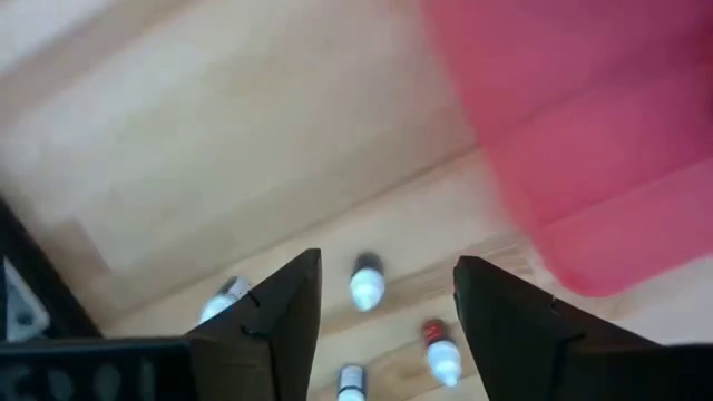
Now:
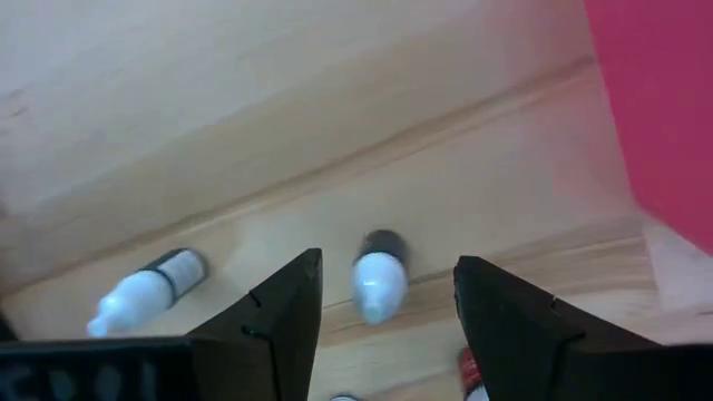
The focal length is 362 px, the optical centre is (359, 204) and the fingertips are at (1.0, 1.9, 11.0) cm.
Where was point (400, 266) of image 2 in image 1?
[380, 276]
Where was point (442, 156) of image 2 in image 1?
[399, 205]
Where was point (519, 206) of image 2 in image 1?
[446, 231]
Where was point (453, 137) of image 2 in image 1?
[405, 194]
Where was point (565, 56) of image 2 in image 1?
[461, 143]
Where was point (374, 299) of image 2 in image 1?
[365, 297]
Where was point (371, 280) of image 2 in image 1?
[362, 286]
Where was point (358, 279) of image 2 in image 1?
[353, 287]
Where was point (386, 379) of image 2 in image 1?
[376, 350]
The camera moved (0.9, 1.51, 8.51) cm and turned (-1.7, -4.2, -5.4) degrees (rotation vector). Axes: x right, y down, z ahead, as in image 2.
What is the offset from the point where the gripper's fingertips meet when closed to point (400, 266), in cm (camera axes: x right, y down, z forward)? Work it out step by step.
Match in image 1: (380, 276)
Lens distortion: small
Corrected for the turn = (380, 276) rotated by (1.7, 4.2, 5.4) degrees = (400, 268)
Parallax in y = 268 - 266 = 2 px, too small to triangulate
Depth ≈ 12.1 cm
Right of the camera = (x - centre x) · depth / focal length = (400 - 359) · 12.1 / 362 = 1.4 cm
Down from the camera = (y - centre y) · depth / focal length = (266 - 204) · 12.1 / 362 = 2.1 cm
From the fingertips = (right, down, depth) - fingertips = (1.4, 2.1, 12.1) - (1.0, 1.9, 11.0) = (0.4, 0.2, 1.1) cm
Is that point where the fingertips would close? maybe
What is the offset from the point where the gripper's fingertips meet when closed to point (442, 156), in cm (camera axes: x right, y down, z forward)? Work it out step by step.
Match in image 1: (399, 205)
Lens distortion: small
Corrected for the turn = (399, 205) rotated by (1.7, 4.2, 5.4) degrees = (426, 199)
Parallax in y = 199 - 156 = 43 px
Pixels from centre = 199 - 204 = -5 px
Depth = (focal length · move down - pixels from centre · move ahead) / parallax = (362 · 1.51 - (-5) · 8.51) / 43 = (546.62 - (-42.55)) / 43 = 589.17 / 43 = 13.7 cm
Right of the camera = (x - centre x) · depth / focal length = (442 - 359) · 13.7 / 362 = 3.1 cm
Down from the camera = (y - centre y) · depth / focal length = (156 - 204) · 13.7 / 362 = -1.8 cm
From the fingertips = (right, down, depth) - fingertips = (3.1, -1.8, 13.7) - (1.0, 1.9, 11.0) = (2.1, -3.7, 2.7) cm
Is that point where the fingertips would close? no
